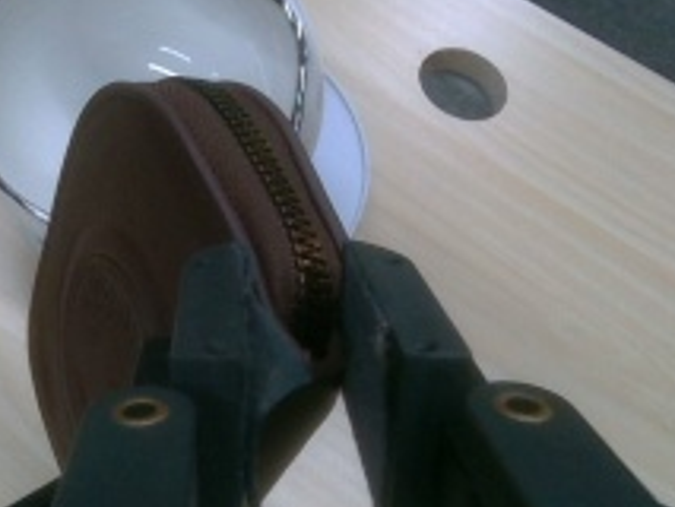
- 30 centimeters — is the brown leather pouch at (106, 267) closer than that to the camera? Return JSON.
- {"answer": true}
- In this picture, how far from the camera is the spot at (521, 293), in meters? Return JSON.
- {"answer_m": 0.343}
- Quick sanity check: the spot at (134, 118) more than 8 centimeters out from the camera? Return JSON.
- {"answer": true}
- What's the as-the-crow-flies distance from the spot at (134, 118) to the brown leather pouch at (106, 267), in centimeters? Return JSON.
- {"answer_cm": 3.3}
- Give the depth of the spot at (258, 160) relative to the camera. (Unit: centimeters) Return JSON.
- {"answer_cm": 11.2}
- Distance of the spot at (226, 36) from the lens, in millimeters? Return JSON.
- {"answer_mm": 250}
